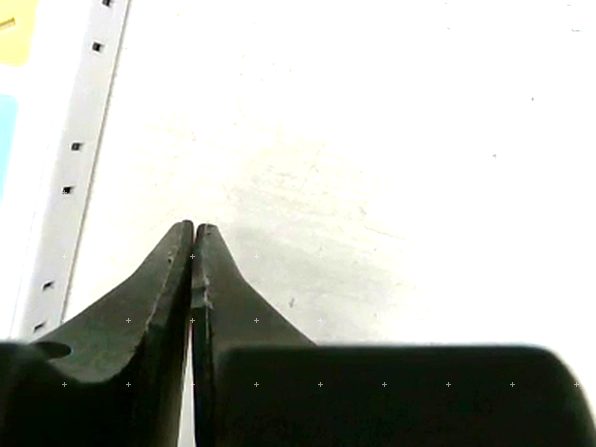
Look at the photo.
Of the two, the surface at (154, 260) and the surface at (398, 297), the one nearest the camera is the surface at (154, 260).
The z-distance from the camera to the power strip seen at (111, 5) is 0.17m.
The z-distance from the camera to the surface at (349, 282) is 0.18m.
